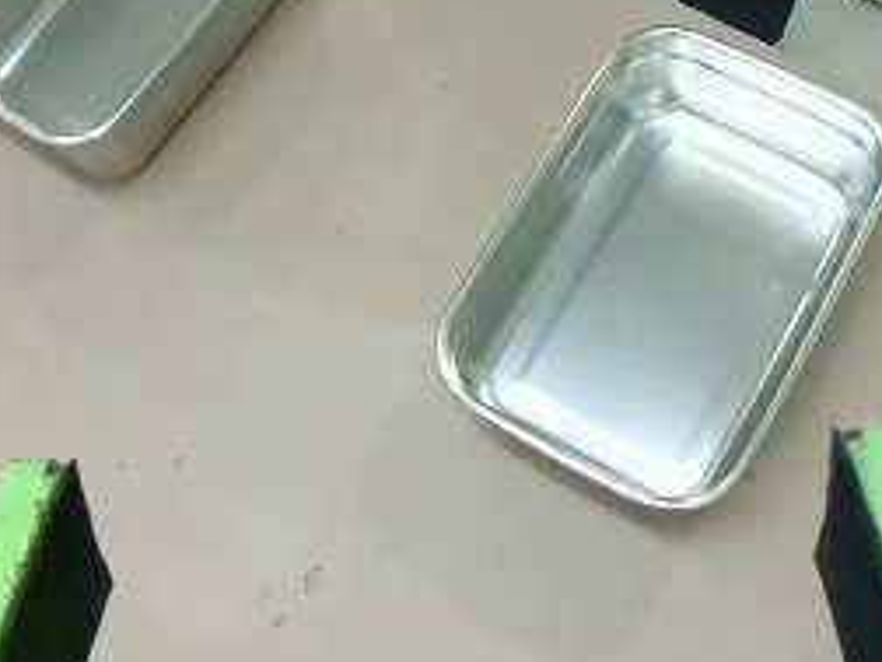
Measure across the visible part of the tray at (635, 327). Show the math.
True size ≈ 13.3 cm
Opposite edges: (525, 190), (814, 339)
Size in the image = √((814 − 525)² + (339 − 190)²) = 325 px
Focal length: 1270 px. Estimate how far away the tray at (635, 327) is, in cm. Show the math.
Distance = focal length × true size ÷ size in the image = 1270 × 13.3 ÷ 325 = 52.0 cm
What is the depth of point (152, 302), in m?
0.557
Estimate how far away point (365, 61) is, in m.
0.595
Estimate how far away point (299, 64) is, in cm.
59.9
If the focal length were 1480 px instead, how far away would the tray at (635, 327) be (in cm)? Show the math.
Distance = focal length × true size ÷ size in the image = 1480 × 13.3 ÷ 325 = 60.6 cm
